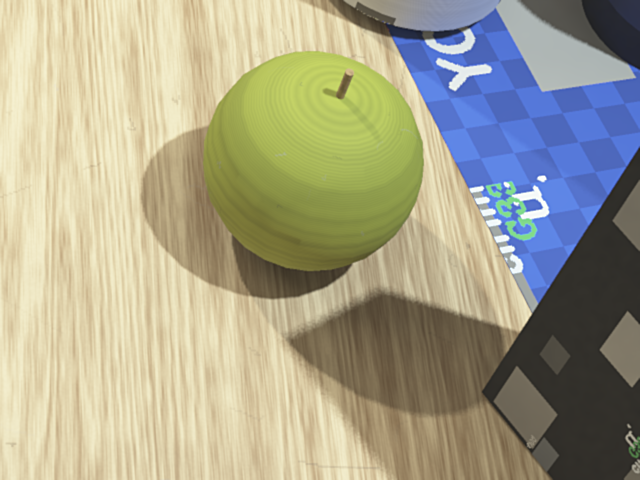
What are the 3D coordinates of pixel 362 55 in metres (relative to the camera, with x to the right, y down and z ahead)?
(0.014, -0.061, 0.570)

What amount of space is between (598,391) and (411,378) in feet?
0.206

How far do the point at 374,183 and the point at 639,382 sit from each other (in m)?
0.090

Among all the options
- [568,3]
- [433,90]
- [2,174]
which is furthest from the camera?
[568,3]

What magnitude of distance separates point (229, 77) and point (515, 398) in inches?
5.58

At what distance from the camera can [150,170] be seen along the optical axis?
51.9 cm

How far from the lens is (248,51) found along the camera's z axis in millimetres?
558

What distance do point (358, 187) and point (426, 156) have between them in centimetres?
8.4

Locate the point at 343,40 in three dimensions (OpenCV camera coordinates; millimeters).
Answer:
(8, -66, 572)

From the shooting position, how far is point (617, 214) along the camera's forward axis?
0.426 m

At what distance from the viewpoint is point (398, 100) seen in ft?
1.600

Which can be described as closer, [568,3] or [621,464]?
[621,464]

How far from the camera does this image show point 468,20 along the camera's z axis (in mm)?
579

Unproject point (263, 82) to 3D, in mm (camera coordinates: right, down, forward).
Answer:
(-16, -44, 480)

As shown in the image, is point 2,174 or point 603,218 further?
point 2,174

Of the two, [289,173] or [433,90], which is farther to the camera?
[433,90]

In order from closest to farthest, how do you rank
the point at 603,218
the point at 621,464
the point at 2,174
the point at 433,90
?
the point at 603,218
the point at 621,464
the point at 2,174
the point at 433,90

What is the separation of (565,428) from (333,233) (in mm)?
84

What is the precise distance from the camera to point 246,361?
488mm

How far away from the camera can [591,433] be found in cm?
46.8

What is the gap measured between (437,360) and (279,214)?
0.070 m

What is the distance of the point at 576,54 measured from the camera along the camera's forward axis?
59.6 centimetres

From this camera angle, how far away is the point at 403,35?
1.901 ft
